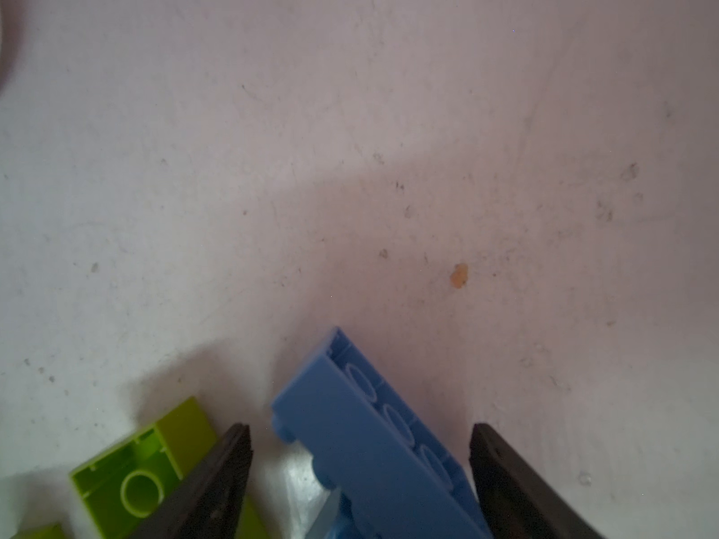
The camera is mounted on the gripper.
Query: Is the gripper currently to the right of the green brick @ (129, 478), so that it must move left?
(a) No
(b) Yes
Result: (b) Yes
